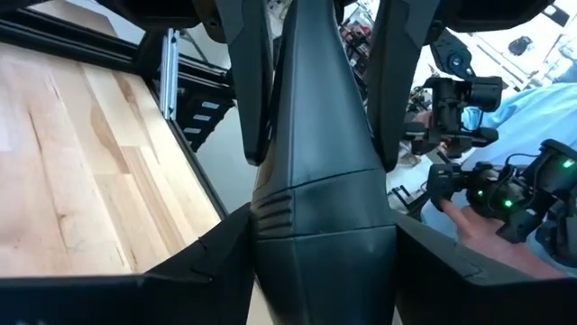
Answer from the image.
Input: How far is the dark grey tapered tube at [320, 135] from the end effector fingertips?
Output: I estimate 1.6 inches.
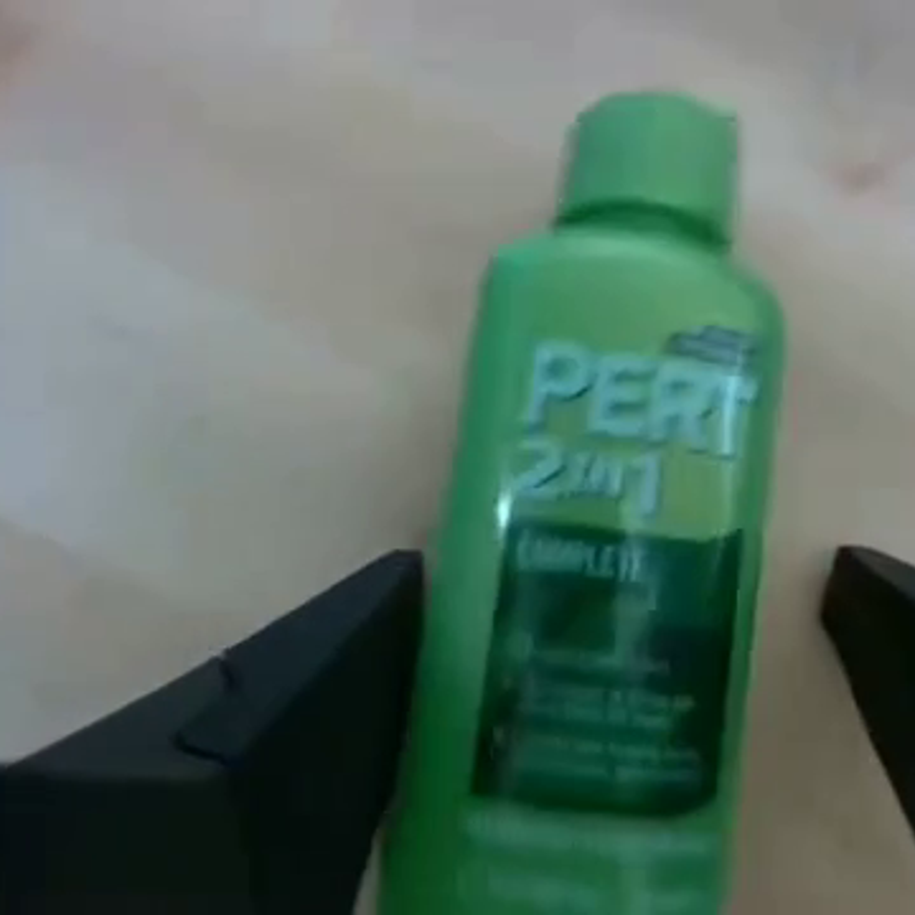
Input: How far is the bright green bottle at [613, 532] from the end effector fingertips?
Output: I estimate 1.4 inches.
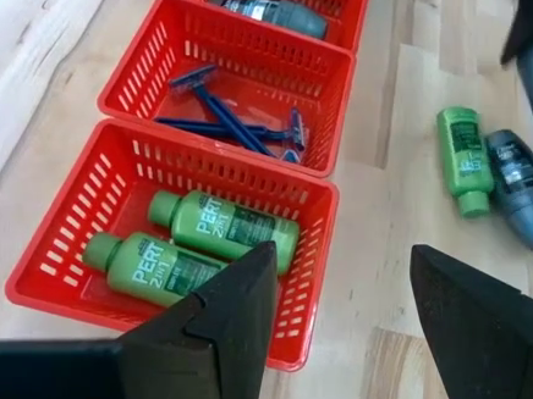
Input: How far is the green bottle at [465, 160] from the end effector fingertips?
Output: I estimate 10.1 inches.
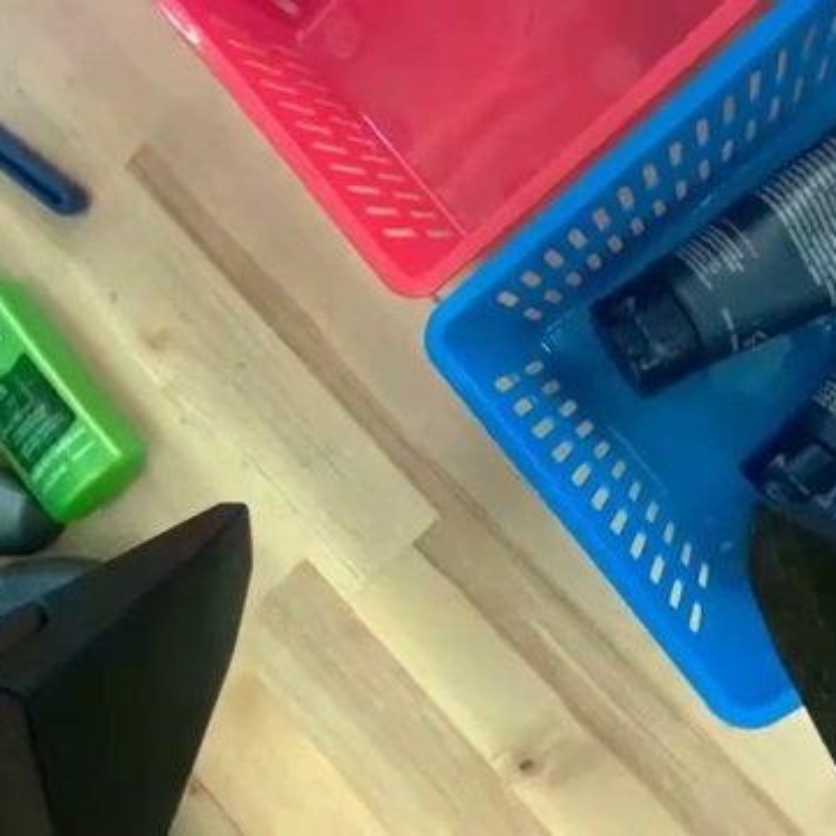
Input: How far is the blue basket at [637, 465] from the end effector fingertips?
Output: I estimate 4.4 inches.
